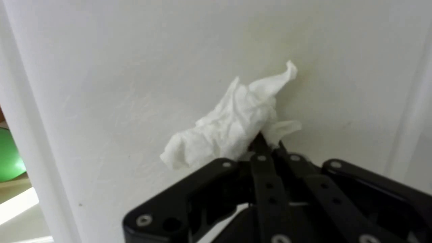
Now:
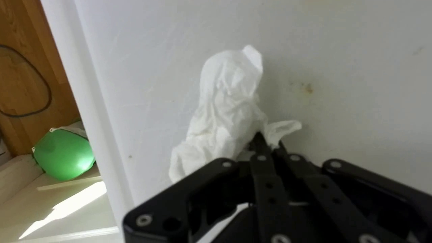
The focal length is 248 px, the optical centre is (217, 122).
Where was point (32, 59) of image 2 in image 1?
out of view
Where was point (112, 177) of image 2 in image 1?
[67, 227]
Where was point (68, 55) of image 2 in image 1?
[19, 116]
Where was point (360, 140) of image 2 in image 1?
hidden
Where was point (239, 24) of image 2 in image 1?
[203, 96]
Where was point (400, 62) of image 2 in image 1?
[337, 133]
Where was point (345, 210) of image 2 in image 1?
on the gripper
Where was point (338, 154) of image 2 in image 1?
hidden
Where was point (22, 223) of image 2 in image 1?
out of view
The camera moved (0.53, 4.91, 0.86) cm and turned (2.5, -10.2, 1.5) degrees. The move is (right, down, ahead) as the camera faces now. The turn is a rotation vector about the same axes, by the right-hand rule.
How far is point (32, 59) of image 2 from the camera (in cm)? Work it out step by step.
Match in image 1: out of view, so can't triangulate
Depth ≈ 120.4 cm
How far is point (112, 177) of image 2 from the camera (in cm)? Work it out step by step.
Match in image 1: (67, 227)
Lens distortion: small
With the camera's turn undone = (67, 227) rotated by (-2.5, 10.2, -1.5) degrees = (122, 234)
Shift in y = 234 − 177 = 57 px
Pixels from centre = 234 − 122 = 112 px
Depth = (focal length × move down − pixels from centre × move ahead) ÷ shift = (248 × 4.91 − 112 × 0.86) ÷ 57 = (1217.68 − 96.32) ÷ 57 = 1121.36 ÷ 57 = 19.7 cm
